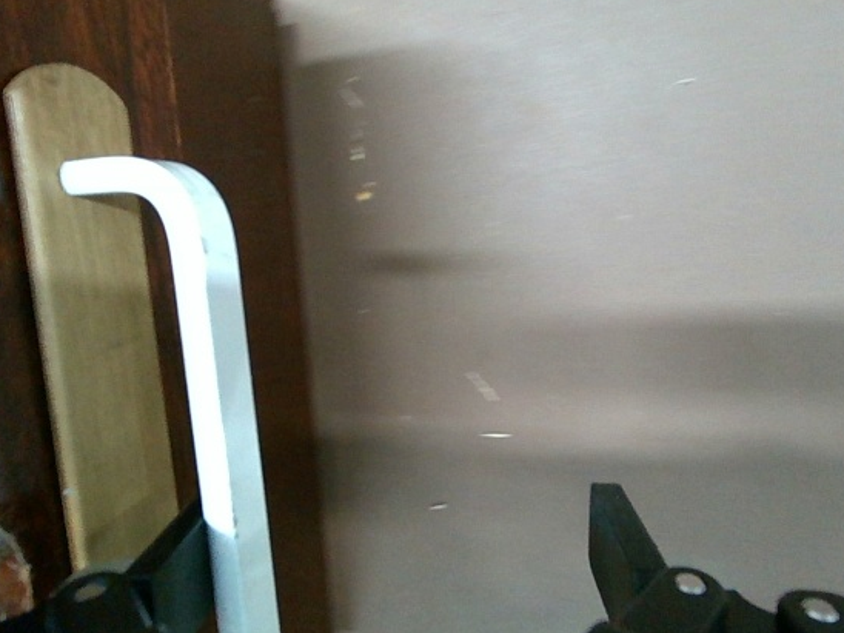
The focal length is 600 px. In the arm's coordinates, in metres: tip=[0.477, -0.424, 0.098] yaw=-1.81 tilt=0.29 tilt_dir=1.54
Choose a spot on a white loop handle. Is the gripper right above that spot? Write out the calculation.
White loop handle: at (210, 390)
Spot straight below the gripper: (495, 379)
Error right in the picture ≈ -0.026 m
Error up in the picture ≈ 0.045 m
Picture right, in the arm's axes = (cos(yaw), sin(yaw)) = (cos(-1.81), sin(-1.81)) = (-0.237, -0.972)
Picture up, in the arm's axes = (-sin(yaw), cos(yaw)) = (0.972, -0.237)
Move = error right × picture right + error up × picture up = -0.026 × (-0.237, -0.972) + 0.045 × (0.972, -0.237) = (0.050, 0.015) m
New position = tip + move = (0.477, -0.424) + (0.050, 0.015) = (0.527, -0.409) m
Distance to move = √(0.050² + 0.015²) = 0.052 m
Lined up (within 0.02 m)? 0.052 ≥ 0.02, so no
